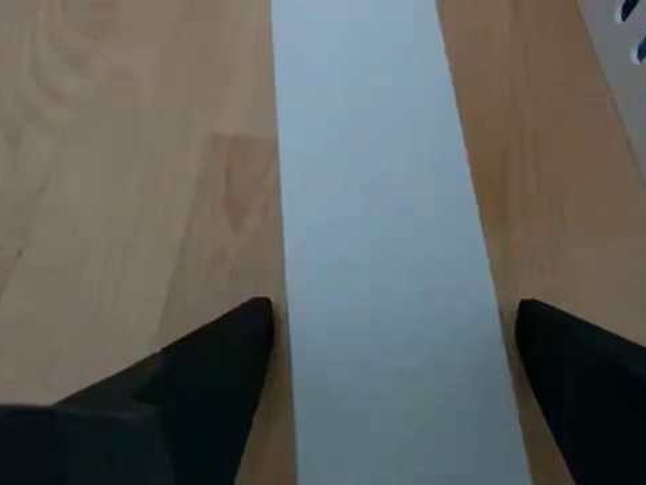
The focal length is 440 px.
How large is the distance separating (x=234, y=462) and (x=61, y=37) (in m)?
0.14

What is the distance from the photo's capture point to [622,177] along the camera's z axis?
0.12m

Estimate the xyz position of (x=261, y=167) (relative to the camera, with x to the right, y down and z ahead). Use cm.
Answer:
(-1.7, -2.1, 12.3)

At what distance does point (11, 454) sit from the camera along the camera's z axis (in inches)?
1.51

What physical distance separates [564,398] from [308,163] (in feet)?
0.28

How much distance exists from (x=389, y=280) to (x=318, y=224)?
0.02 m

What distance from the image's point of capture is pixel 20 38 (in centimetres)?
14.0

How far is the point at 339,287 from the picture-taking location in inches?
4.37

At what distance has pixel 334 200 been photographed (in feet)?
0.39

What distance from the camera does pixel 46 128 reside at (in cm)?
13.0

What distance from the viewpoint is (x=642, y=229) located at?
0.11 meters

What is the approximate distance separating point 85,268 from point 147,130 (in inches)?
1.67

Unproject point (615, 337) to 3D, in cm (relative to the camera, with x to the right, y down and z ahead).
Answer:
(5.5, 1.8, 7.8)

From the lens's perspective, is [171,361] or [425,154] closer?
[171,361]

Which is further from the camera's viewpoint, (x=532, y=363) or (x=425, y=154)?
(x=425, y=154)

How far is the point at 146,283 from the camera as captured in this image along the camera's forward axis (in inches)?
4.54

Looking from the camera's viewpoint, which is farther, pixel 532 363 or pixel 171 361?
pixel 532 363

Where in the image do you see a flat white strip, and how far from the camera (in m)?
(382, 229), 0.115 m
